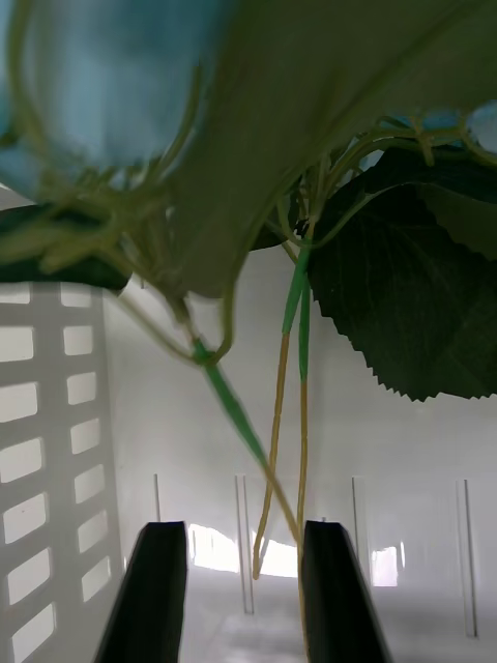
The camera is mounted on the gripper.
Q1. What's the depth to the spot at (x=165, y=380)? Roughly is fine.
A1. ~23 centimetres

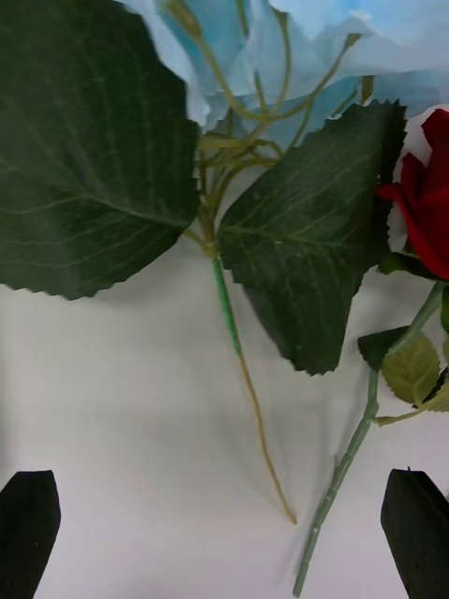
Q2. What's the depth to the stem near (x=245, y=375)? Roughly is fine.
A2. ~19 centimetres

